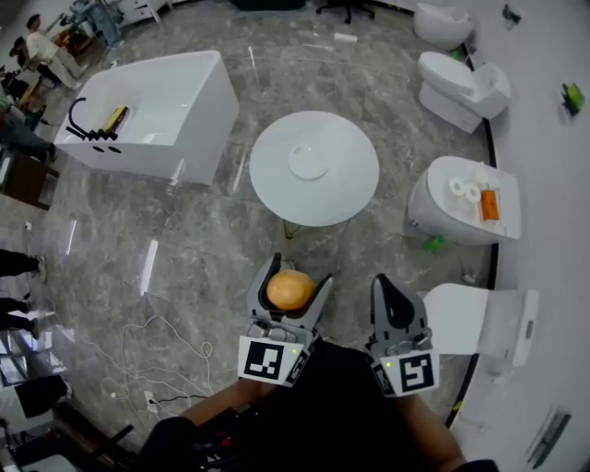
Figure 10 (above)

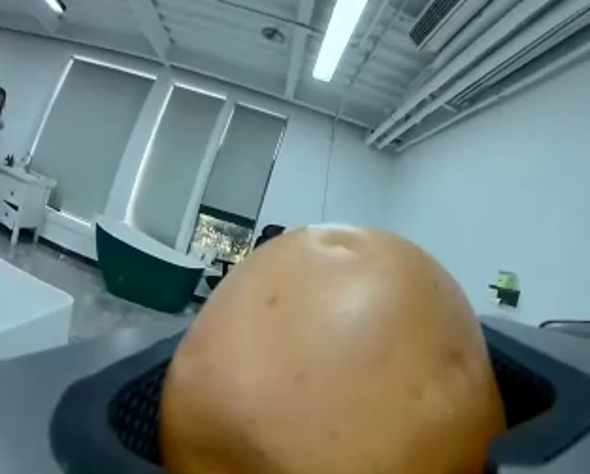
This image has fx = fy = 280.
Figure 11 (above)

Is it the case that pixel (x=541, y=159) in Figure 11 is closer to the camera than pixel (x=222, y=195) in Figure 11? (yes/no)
yes
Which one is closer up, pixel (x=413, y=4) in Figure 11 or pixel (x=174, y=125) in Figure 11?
pixel (x=413, y=4) in Figure 11
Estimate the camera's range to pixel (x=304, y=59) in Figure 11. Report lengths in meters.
2.57
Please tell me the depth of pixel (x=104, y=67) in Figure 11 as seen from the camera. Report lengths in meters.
3.14
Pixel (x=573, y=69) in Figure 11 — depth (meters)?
1.02
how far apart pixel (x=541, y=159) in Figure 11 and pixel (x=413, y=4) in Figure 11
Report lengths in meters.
1.38
